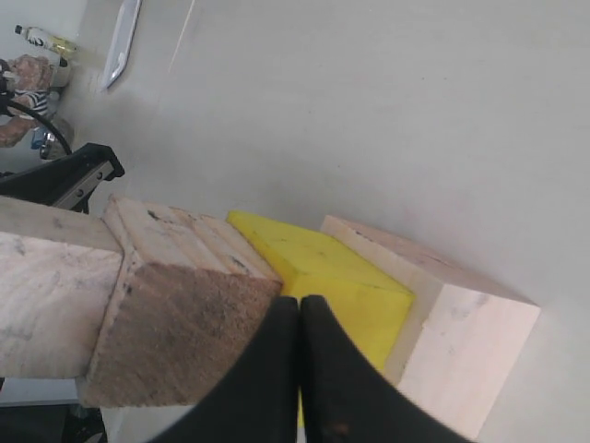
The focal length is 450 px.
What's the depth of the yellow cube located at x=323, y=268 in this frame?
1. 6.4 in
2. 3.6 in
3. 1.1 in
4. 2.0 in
1. 6.4 in
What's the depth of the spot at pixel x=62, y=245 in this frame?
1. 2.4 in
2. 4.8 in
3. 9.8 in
2. 4.8 in
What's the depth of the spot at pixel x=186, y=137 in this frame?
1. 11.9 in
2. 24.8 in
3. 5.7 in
2. 24.8 in
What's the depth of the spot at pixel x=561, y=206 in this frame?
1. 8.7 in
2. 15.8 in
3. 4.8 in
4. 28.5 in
1. 8.7 in
